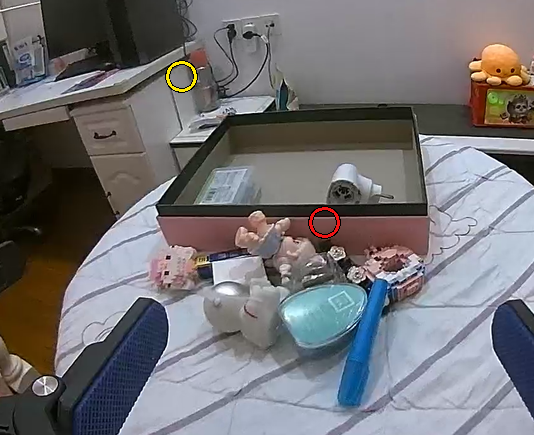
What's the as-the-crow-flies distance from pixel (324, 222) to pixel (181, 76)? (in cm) That's roughly 129.5 cm.
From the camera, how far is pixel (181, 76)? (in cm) I'd say 145.5 cm.
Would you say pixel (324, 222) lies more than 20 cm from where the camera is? yep
